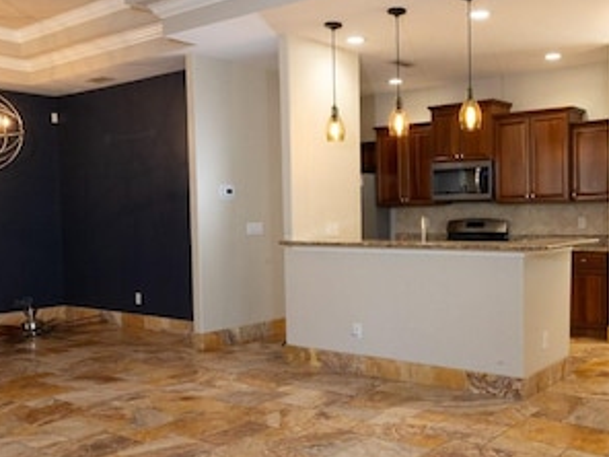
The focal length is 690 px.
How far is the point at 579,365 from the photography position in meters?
5.55

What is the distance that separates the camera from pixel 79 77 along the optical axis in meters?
7.93

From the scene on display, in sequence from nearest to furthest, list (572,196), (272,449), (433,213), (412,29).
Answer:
(272,449) < (412,29) < (572,196) < (433,213)

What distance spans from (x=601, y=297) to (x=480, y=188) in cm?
182

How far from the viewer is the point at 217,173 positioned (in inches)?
281

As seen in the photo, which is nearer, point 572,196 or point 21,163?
point 572,196

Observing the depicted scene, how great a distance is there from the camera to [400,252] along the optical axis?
17.5ft

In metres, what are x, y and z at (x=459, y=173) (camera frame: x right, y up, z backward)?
(1.78, 0.62, -7.75)

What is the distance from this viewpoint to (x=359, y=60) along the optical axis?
6.89 metres

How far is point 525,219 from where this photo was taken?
773 cm

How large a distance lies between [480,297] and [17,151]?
5.90m

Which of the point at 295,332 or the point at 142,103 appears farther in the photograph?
the point at 142,103

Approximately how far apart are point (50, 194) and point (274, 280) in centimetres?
339

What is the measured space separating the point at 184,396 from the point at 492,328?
2314 millimetres

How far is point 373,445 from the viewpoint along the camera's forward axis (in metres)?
3.87

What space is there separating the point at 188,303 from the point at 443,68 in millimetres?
3730

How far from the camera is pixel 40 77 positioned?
8.25m

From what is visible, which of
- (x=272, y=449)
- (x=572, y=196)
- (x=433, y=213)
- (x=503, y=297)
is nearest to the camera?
(x=272, y=449)

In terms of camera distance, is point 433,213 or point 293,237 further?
point 433,213

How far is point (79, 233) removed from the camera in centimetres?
898

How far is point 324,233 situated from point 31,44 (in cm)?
400

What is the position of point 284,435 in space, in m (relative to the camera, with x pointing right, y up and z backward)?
(-0.11, -1.24, -4.13)

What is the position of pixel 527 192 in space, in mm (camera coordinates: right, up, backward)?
(2435, 389, -7303)
